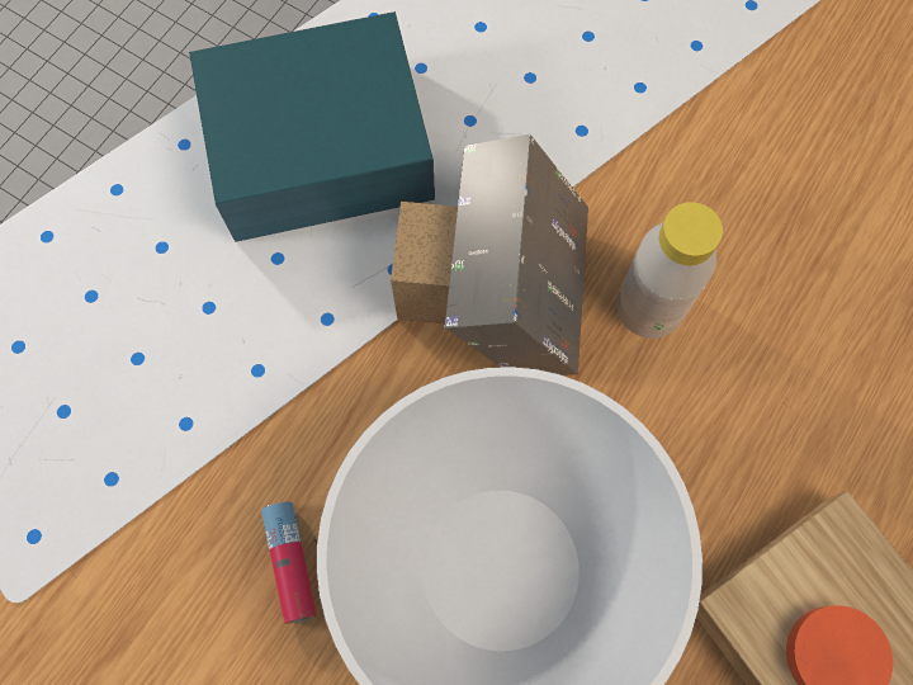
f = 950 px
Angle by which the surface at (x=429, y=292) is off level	90 deg
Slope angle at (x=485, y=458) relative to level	60 deg
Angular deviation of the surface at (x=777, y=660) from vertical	90 deg
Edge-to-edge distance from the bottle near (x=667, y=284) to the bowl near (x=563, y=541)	76mm
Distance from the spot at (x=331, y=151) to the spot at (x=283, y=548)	232mm
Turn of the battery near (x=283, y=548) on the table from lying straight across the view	75 deg
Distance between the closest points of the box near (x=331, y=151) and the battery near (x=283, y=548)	172mm
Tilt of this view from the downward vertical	18 deg
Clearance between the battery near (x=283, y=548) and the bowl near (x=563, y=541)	44mm
